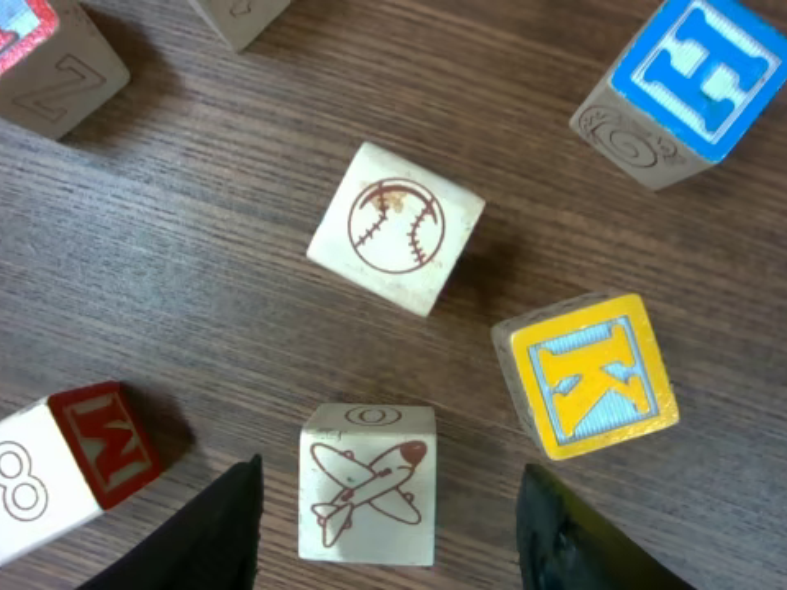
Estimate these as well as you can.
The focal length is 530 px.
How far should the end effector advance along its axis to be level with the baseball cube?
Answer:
Approx. 3.9 cm
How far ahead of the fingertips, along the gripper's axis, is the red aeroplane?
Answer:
Approx. 1.6 cm
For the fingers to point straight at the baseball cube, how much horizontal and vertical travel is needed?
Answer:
Right 0.1 cm, then up 3.6 cm
